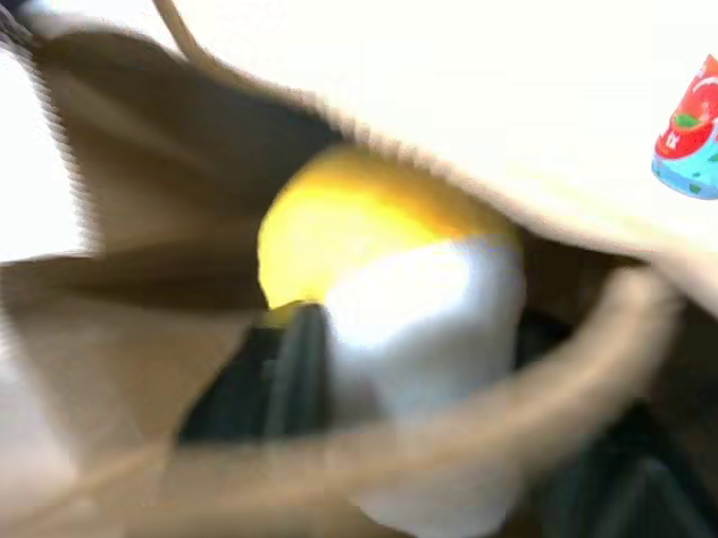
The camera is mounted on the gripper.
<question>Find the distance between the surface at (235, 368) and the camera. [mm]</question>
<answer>72 mm</answer>
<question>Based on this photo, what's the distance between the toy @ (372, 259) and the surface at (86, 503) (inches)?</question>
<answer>6.1 in</answer>
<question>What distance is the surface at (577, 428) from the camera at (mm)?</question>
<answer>66 mm</answer>
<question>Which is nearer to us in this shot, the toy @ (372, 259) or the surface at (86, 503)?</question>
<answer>The toy @ (372, 259)</answer>
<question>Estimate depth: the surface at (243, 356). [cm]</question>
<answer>7.5 cm</answer>
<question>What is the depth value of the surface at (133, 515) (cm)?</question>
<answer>7.1 cm</answer>
